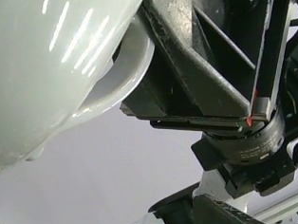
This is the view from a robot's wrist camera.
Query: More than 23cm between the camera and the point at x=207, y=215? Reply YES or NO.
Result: NO.
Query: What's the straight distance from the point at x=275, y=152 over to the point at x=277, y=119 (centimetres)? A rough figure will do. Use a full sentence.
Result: The actual distance between the point at x=275, y=152 and the point at x=277, y=119 is close to 5cm.
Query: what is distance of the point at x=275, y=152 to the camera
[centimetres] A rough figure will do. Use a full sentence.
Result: In camera coordinates, the point at x=275, y=152 has a depth of 31cm.
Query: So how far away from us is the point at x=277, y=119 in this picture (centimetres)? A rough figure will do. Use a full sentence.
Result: The range from the camera to the point at x=277, y=119 is 27cm.
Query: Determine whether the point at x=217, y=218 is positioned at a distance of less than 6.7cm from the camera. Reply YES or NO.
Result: NO.
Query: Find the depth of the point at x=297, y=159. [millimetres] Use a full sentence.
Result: The depth of the point at x=297, y=159 is 325mm.
